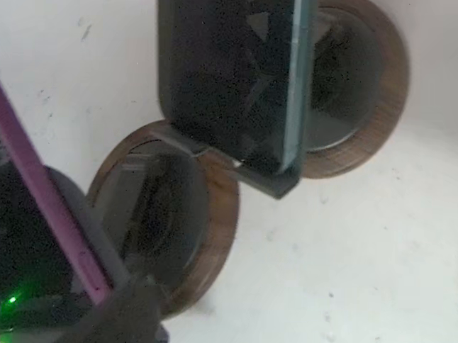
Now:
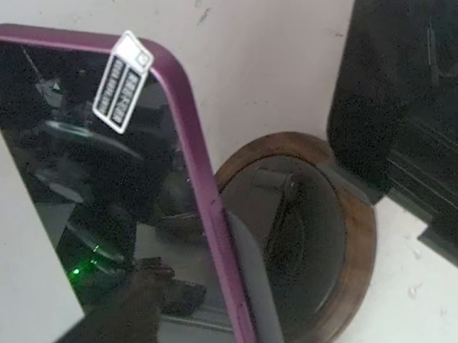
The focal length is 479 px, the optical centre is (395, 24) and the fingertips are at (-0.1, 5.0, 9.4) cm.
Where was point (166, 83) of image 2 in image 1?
out of view
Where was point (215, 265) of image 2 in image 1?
[43, 215]
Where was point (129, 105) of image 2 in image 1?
out of view
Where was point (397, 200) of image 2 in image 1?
[221, 149]
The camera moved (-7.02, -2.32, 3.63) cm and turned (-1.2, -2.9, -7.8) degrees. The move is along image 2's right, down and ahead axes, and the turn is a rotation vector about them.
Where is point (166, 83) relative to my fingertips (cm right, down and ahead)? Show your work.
Same point in image 1: out of view, so can't triangulate
Estimated depth ≈ 11.7 cm
Right of the camera = (x - centre x) × depth / focal length = (166 - 395) × 11.7 / 479 = -5.6 cm
Down from the camera = (y - centre y) × depth / focal length = (83 - 24) × 11.7 / 479 = 1.4 cm
From the fingertips = (right, down, depth) - fingertips = (-5.6, 1.4, 11.7) - (-0.1, 5.0, 9.4) = (-5.5, -3.6, 2.3) cm
Between the fingers? no
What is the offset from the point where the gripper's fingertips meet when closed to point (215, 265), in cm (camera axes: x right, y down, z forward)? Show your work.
Same point in image 1: (43, 215)
Lens distortion: small
Corrected for the turn = (43, 215) rotated by (1.2, 2.9, 7.8) degrees = (61, 151)
Parallax in x = 61 - 215 = -154 px
Pixels from centre = 61 - 395 = -334 px
Depth = (focal length × move right - pixels from centre × move ahead) / parallax = (479 × (-7.02) - (-334) × 3.63) / (-154) = (-3362.58 - (-1212.42)) / (-154) = -2150.16 / (-154) = 14.0 cm
Right of the camera ≈ -5.3 cm
Down from the camera ≈ 6.6 cm
From the fingertips = (right, down, depth) - fingertips = (-5.3, 6.6, 14.0) - (-0.1, 5.0, 9.4) = (-5.2, 1.6, 4.6) cm
Between the fingers? no
